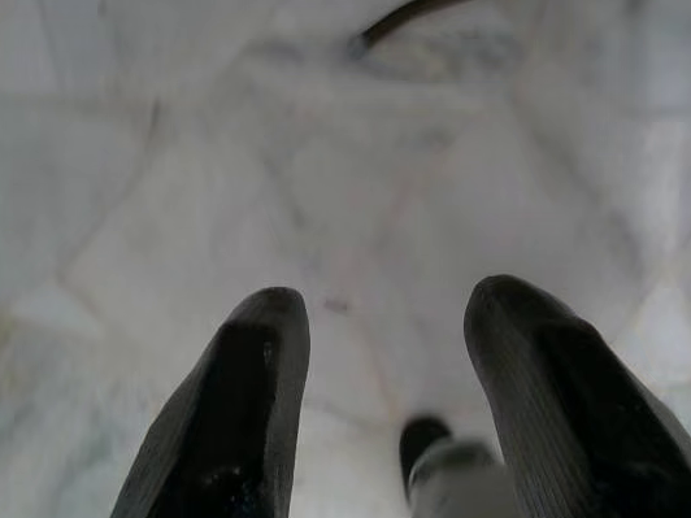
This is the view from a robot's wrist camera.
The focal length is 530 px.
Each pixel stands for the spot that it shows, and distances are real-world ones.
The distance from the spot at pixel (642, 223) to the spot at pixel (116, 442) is 74.8 cm.
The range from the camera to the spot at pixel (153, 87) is 81.7 cm.
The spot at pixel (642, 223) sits 68.0 cm from the camera.
